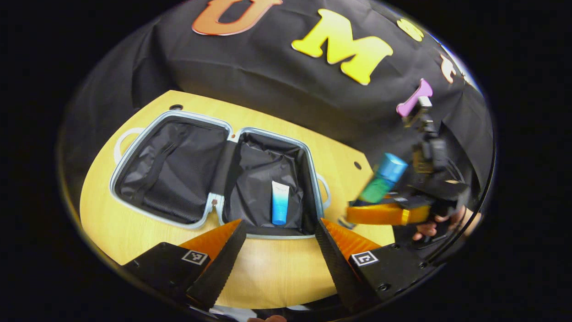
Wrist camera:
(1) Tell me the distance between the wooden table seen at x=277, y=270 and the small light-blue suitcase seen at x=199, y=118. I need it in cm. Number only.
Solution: 45.2
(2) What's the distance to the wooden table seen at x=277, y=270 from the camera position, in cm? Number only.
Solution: 22.4
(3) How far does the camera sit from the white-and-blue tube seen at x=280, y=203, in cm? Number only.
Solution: 31.5
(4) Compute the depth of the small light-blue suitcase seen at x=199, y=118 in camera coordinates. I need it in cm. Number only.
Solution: 32.0
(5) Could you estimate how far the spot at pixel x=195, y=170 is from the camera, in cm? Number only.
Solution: 24.8
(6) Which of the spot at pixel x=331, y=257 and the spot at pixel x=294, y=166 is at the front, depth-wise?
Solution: spot at pixel x=331, y=257
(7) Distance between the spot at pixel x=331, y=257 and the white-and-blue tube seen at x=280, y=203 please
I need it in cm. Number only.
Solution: 23.7
